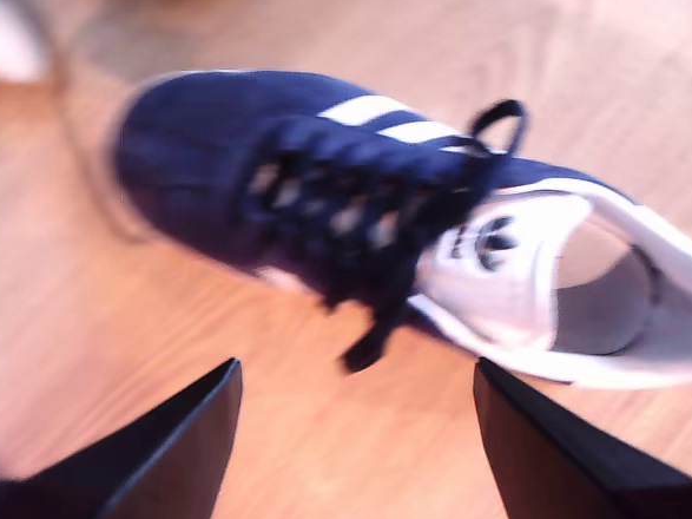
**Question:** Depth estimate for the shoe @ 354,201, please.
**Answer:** approximately 19.1 cm

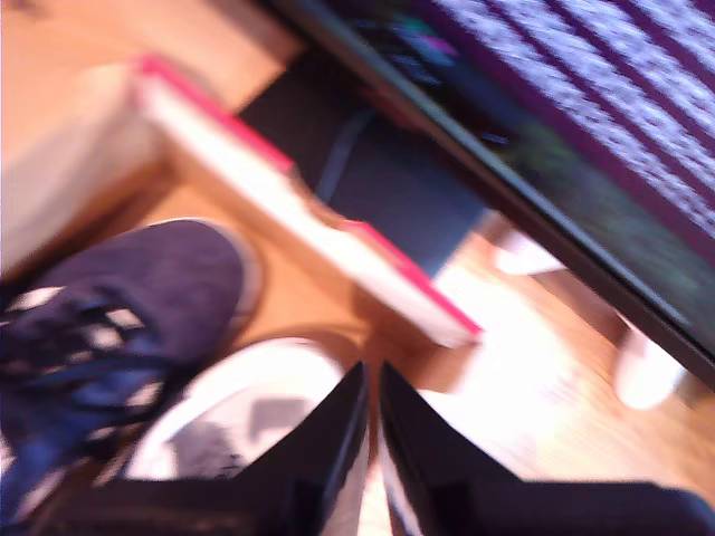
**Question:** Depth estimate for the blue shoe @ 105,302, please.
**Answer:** approximately 25.0 cm

